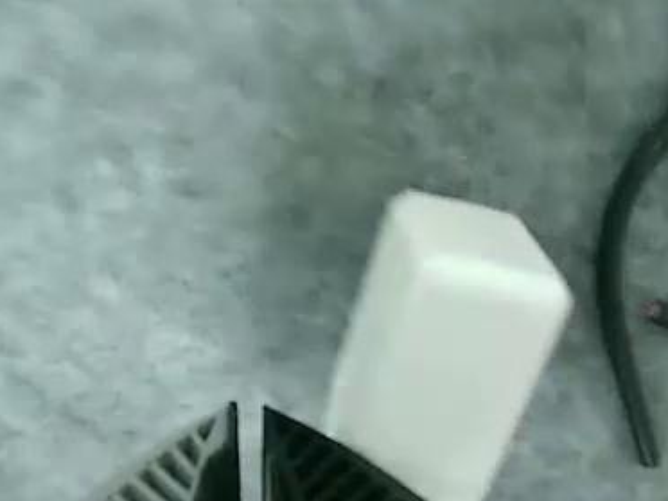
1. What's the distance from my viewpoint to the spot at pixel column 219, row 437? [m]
0.114 meters
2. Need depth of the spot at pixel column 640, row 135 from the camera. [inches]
5.2 inches
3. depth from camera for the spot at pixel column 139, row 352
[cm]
13.5 centimeters
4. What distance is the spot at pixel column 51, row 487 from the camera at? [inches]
5.5 inches
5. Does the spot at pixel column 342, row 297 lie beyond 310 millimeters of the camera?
Nope
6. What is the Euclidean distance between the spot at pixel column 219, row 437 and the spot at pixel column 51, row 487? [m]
0.044 meters
